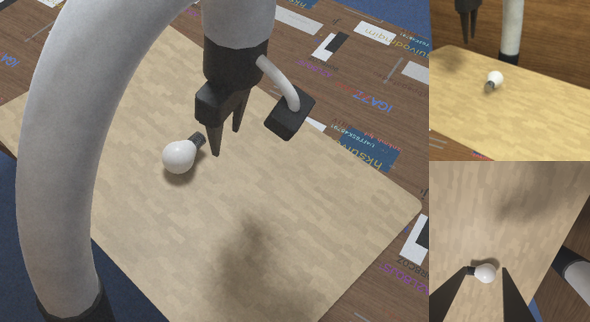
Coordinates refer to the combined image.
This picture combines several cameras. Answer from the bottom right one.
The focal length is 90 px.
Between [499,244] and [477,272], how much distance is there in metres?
0.094

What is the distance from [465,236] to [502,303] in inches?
10.85

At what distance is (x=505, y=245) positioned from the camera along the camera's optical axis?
0.867 ft

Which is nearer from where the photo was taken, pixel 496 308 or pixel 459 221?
pixel 459 221

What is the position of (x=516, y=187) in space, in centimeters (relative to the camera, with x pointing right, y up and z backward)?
(1.5, 12.3, -21.8)

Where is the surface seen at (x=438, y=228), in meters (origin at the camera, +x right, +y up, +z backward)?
(-0.185, 0.033, -0.226)

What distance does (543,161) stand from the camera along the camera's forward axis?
0.209m

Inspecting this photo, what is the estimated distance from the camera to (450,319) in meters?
0.345

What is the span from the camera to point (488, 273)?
0.235 meters

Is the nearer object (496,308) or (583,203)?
(583,203)

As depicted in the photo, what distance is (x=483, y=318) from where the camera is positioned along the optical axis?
0.361m

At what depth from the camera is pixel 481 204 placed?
0.220 m

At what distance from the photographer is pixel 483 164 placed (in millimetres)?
194

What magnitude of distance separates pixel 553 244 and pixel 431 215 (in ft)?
1.087

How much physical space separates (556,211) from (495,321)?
0.450 metres

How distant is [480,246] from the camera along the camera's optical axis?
257mm
